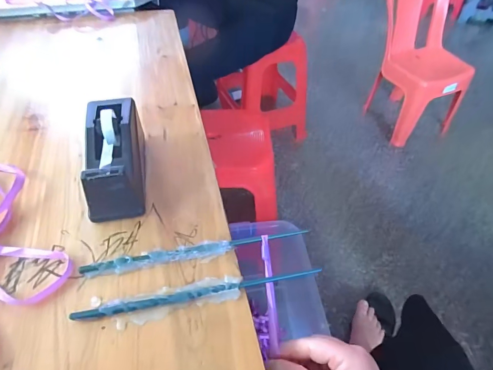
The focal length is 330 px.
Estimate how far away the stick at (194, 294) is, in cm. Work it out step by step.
Endpoints: (68, 317), (321, 270)
Real size ~ 24.7 cm
Size in pixels = sqrt((321 - 68)**2 + (317 - 270)**2) = 257 px
Distance from the camera = focal length * real size / size in pixels = 330 * 24.7 / 257 = 31.7 cm
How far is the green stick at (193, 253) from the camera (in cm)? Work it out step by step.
Endpoints: (79, 273), (307, 230)
Real size ~ 24.6 cm
Size in pixels = sqrt((307 - 79)**2 + (273 - 230)**2) = 232 px
Distance from the camera = focal length * real size / size in pixels = 330 * 24.6 / 232 = 35.0 cm
